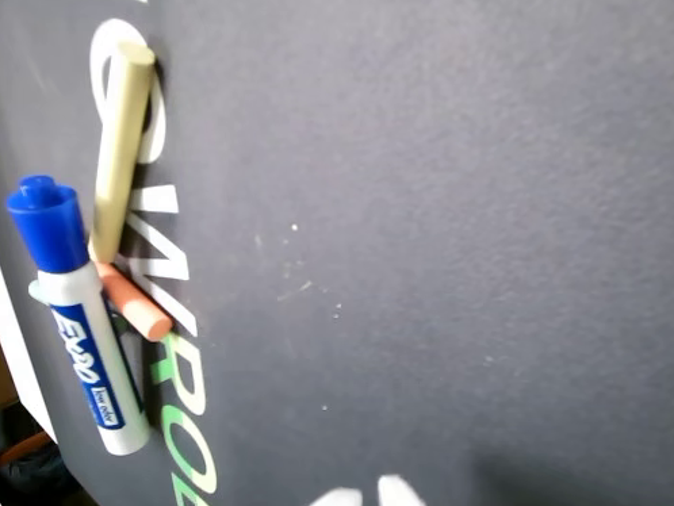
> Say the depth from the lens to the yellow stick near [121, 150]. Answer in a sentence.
The yellow stick near [121, 150] lies at roughly 135 mm from the camera.
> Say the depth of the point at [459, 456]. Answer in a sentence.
The point at [459, 456] lies at roughly 94 mm from the camera.
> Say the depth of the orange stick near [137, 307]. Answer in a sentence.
The orange stick near [137, 307] lies at roughly 161 mm from the camera.
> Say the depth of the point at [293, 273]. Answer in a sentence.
The point at [293, 273] lies at roughly 112 mm from the camera.
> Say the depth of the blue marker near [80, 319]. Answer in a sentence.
The blue marker near [80, 319] lies at roughly 158 mm from the camera.
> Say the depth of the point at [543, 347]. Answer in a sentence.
The point at [543, 347] lies at roughly 75 mm from the camera.
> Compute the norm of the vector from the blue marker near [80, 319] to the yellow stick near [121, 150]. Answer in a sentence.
The yellow stick near [121, 150] lies at a distance from the blue marker near [80, 319] of about 61 mm.
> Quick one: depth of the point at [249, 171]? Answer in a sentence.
The camera depth at the point at [249, 171] is 112 mm.
